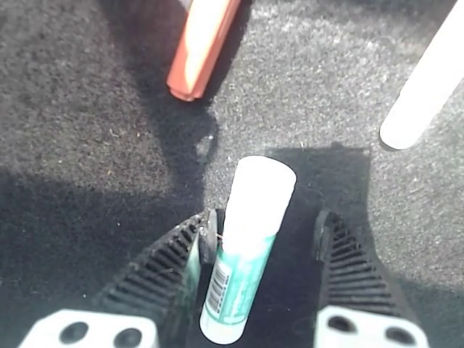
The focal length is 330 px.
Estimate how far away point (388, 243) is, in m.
0.136
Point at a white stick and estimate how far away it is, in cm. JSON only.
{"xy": [428, 87], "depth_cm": 10.6}
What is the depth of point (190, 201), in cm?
13.1
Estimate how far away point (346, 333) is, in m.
0.073
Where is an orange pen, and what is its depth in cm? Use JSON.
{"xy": [204, 43], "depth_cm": 9.9}
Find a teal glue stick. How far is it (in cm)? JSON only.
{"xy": [246, 240], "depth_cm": 11.5}
